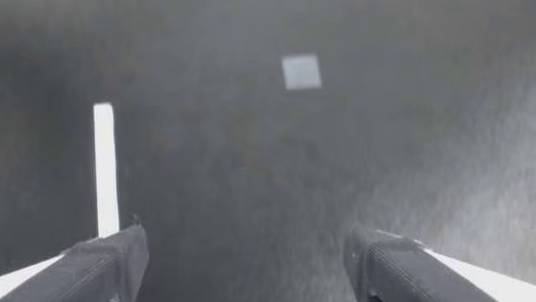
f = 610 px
Query: To set a sponge in the opposite half of the image from the white strip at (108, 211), should the robot put it in the right or left half?
Result: Right
Query: Which side should I shove the white strip from, left or right, so it slides out of the frame across the more distant side edge?
Result: Left
